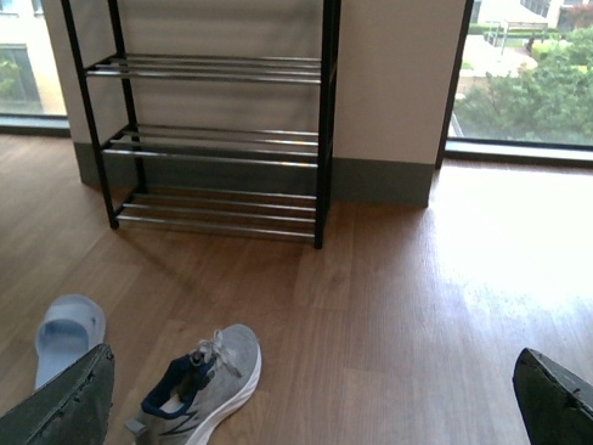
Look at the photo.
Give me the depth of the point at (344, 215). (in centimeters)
124 centimeters
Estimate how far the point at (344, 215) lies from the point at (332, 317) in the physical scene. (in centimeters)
41 centimeters
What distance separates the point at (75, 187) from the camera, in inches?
53 inches
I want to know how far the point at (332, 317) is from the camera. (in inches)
35 inches
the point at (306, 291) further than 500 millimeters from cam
yes
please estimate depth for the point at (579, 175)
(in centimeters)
150 centimeters
